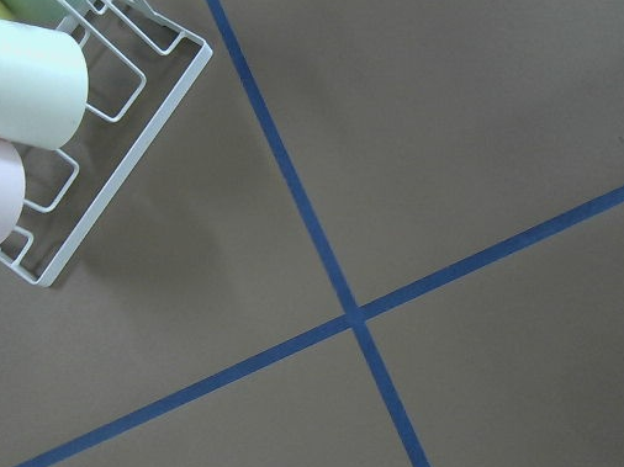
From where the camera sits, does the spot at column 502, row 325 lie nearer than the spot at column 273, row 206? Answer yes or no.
yes
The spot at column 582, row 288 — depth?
Close to 348 millimetres.
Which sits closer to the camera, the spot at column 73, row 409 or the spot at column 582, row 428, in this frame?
The spot at column 582, row 428 is closest.
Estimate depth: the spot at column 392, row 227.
Maybe 387 millimetres.
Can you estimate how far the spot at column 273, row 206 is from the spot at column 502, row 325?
Roughly 176 millimetres.
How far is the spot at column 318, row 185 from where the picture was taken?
It's roughly 408 millimetres from the lens.
